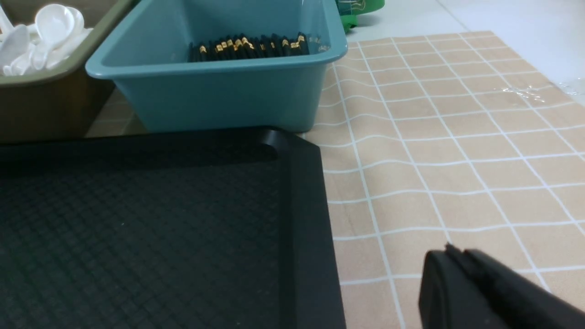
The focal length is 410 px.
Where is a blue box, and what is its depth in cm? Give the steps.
Pixel: (219, 92)
Opposite edges: (86, 66), (326, 66)
Apparent size = 326 − 86 = 240 px
Real size ≈ 20.5 cm
Distance from the camera = focal length × real size ÷ apparent size = 410 × 20.5 ÷ 240 = 35.0 cm
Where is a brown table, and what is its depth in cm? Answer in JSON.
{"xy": [434, 160], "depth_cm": 37.3}
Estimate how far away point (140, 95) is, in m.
0.37
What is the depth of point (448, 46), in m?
0.58
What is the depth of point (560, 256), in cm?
28.1
